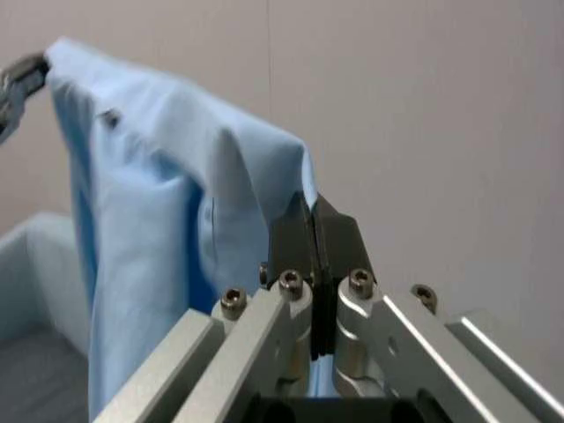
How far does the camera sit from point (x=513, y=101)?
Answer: 15.4in, roughly.
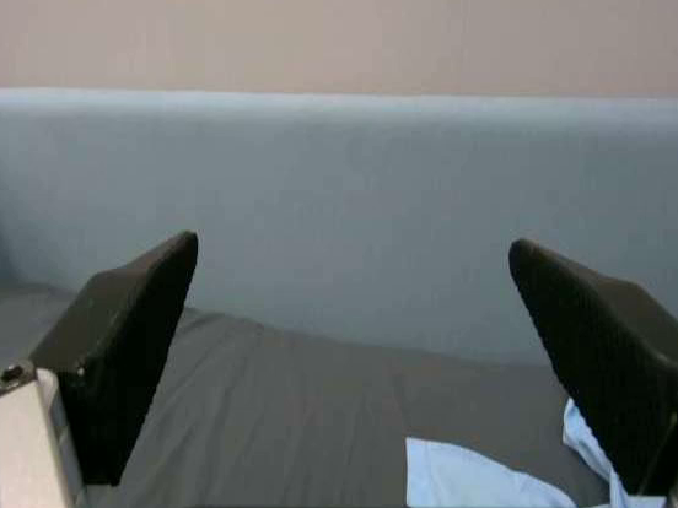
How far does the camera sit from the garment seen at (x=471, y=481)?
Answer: 17.6in, roughly.
